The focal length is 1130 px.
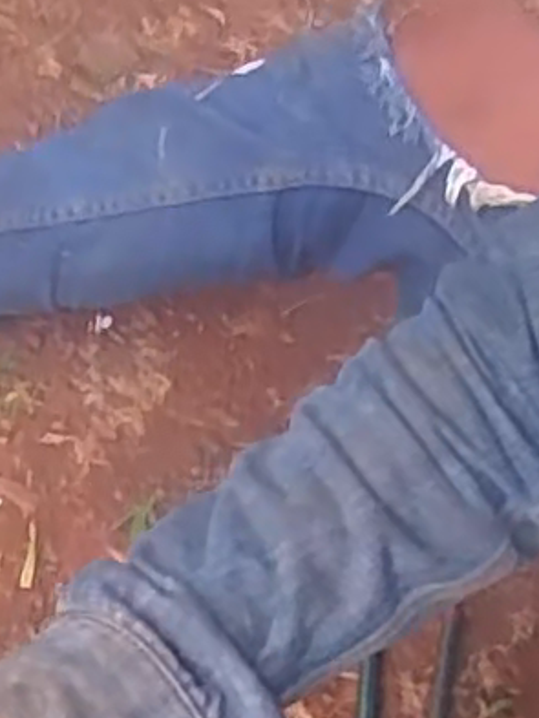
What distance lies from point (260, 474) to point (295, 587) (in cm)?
4.6

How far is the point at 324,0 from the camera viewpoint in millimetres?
848

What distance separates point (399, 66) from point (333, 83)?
0.035m

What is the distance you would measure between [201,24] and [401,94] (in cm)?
32.5

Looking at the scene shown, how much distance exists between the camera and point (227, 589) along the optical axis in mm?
344

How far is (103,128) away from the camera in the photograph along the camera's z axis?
0.622 metres

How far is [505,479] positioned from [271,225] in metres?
0.259

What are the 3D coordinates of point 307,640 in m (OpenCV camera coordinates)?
(0.012, 0.088, 0.355)

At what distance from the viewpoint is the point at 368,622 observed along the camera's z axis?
1.197 feet

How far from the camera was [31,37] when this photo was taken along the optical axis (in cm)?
82.8

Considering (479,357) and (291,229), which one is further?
(291,229)

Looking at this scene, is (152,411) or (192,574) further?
(152,411)

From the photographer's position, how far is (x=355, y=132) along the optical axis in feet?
1.854

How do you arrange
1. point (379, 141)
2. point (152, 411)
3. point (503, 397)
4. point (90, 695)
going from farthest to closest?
point (152, 411)
point (379, 141)
point (503, 397)
point (90, 695)

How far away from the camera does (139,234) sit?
61.1 cm

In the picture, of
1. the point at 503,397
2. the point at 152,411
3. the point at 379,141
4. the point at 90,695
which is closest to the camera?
the point at 90,695

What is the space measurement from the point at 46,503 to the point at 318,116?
0.945 feet

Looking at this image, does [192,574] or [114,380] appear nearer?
[192,574]

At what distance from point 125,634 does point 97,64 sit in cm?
57.2

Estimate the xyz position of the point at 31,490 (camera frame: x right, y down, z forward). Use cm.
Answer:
(-14.6, 8.1, 68.9)

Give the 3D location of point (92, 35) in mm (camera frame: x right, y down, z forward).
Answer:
(-129, -236, 829)

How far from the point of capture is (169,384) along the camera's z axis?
0.725 meters

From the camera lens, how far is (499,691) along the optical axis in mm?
654
